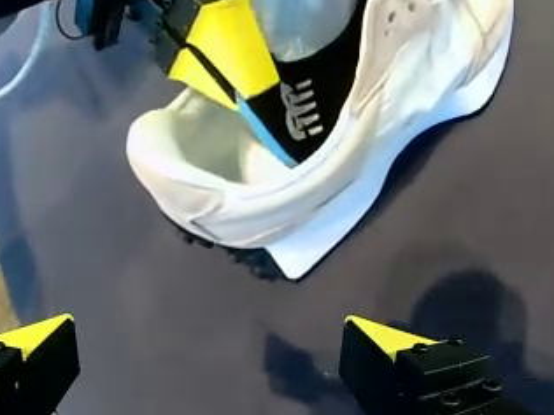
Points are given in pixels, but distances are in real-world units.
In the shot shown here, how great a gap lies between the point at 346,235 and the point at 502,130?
117 mm

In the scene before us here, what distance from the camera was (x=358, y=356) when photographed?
0.334 ft

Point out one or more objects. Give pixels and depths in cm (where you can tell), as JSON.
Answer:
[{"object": "insole", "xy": [298, 107]}, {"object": "shoe", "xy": [395, 21], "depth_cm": 11.7}]

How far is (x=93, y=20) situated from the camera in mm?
157

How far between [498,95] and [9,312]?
6.996 ft

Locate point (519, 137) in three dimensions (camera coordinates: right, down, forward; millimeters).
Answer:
(148, -38, 185)

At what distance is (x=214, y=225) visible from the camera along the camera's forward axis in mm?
152

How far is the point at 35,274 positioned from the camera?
324mm

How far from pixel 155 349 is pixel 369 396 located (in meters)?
0.202

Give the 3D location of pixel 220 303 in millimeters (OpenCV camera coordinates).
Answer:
(-36, 64, 238)

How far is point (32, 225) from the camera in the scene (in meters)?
0.345

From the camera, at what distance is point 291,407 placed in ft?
0.667

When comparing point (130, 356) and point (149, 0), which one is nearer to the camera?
point (149, 0)

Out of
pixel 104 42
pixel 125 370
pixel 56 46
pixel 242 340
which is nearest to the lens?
pixel 104 42

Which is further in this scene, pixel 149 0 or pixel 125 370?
pixel 125 370

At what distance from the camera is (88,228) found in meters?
0.304

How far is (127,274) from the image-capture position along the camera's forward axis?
27.4 cm

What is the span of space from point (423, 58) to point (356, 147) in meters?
0.051
